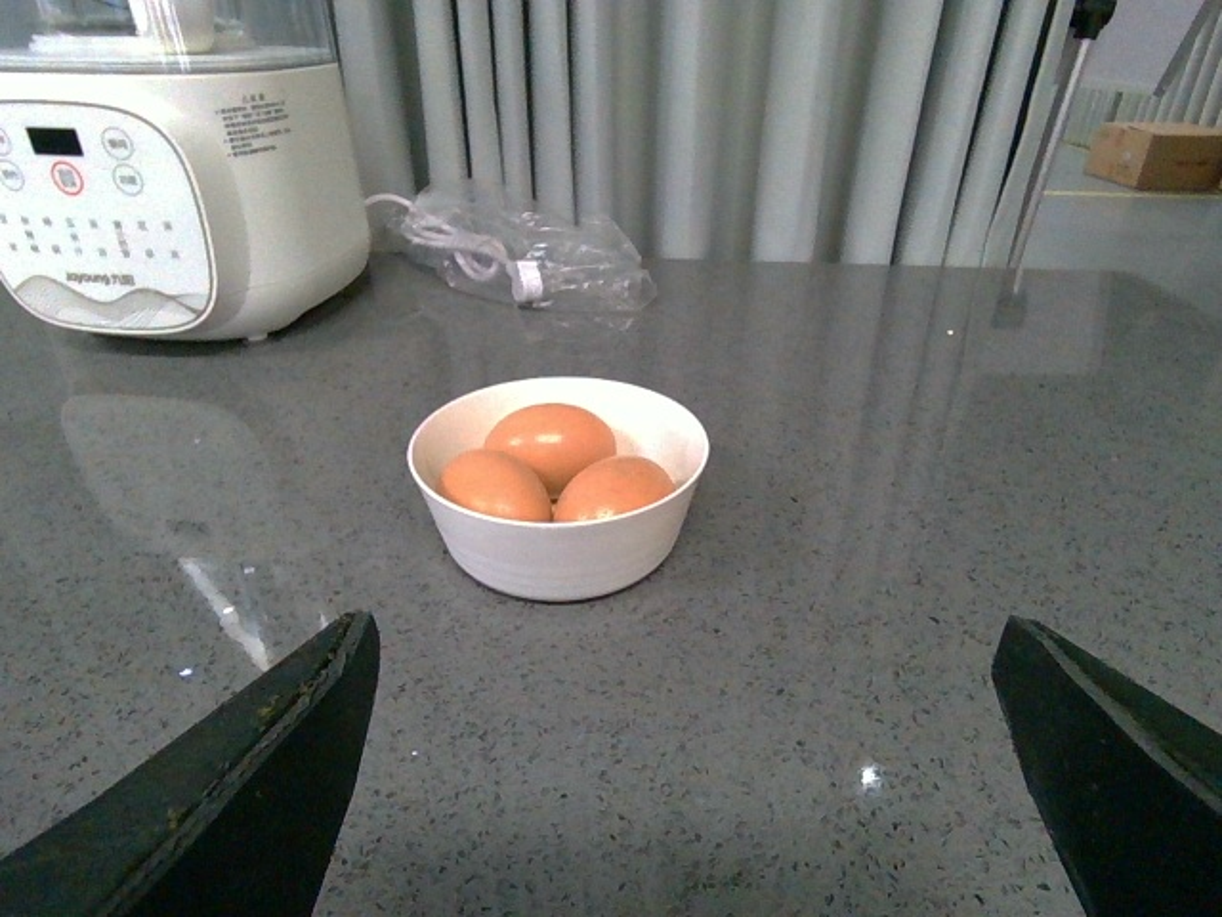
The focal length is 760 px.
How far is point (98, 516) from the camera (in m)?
0.343
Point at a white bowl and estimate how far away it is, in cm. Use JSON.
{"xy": [548, 562], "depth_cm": 27.1}
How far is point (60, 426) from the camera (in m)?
0.417
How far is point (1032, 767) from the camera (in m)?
0.092
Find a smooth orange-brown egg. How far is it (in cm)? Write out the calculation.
Position in the image: (617, 486)
Edges: (559, 500), (666, 473)
Size in pixels = √((666 − 559)² + (500 − 473)²) = 110 px
Real size ≈ 4.4 cm
Depth = focal length × real size / size in pixels = 760 × 4.4 / 110 = 30.4 cm
